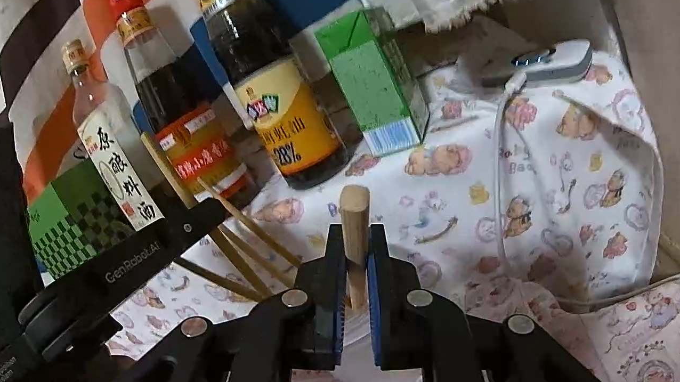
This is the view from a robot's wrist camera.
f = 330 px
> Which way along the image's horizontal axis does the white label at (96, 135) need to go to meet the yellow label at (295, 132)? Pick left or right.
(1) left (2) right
(2) right
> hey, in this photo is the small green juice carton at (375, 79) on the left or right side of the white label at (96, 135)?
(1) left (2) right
(2) right
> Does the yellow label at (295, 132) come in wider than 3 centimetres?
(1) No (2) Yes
(2) Yes
